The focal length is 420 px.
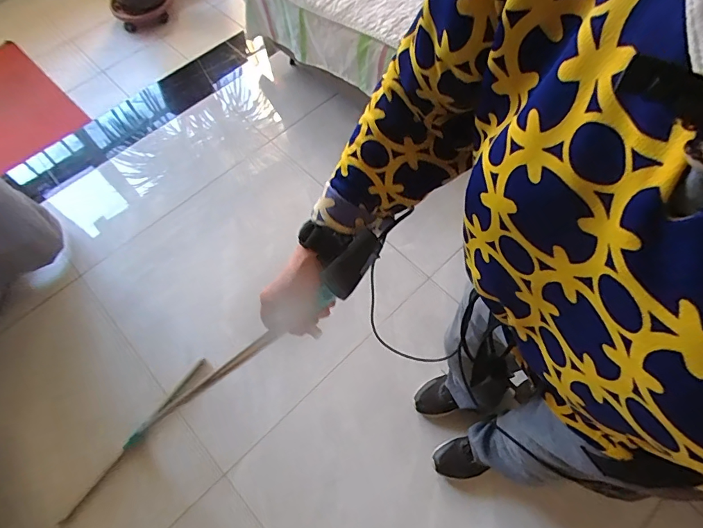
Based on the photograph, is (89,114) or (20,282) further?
(89,114)

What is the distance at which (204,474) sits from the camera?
43.82 inches

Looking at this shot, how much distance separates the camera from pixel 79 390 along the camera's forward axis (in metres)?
1.26

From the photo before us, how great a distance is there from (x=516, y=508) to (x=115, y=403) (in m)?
1.17

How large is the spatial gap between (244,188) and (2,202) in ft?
2.31

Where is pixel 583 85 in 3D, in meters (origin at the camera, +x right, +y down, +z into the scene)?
(0.100, -0.077, 0.181)

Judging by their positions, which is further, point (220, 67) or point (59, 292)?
point (220, 67)

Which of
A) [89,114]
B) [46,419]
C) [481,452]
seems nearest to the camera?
[481,452]

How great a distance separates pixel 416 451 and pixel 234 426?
1.696 feet

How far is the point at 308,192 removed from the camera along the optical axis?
1.59 metres

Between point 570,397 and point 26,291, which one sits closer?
point 570,397

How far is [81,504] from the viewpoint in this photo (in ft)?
3.62

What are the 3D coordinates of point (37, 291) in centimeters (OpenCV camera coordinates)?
(-102.3, 8.9, 136.8)

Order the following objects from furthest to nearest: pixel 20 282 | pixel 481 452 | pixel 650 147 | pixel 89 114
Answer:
1. pixel 89 114
2. pixel 20 282
3. pixel 481 452
4. pixel 650 147

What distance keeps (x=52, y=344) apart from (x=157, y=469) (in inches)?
20.88

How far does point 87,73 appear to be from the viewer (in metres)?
2.06

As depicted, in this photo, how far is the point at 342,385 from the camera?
47.59 inches

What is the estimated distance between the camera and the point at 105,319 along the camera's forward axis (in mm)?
1354

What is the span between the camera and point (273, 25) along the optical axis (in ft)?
5.13

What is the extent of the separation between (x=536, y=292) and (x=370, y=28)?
1.22m

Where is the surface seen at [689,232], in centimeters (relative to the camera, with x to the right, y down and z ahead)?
(12.2, -1.1, 15.2)

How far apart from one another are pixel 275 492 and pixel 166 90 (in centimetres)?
163.9

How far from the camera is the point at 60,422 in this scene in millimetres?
1202
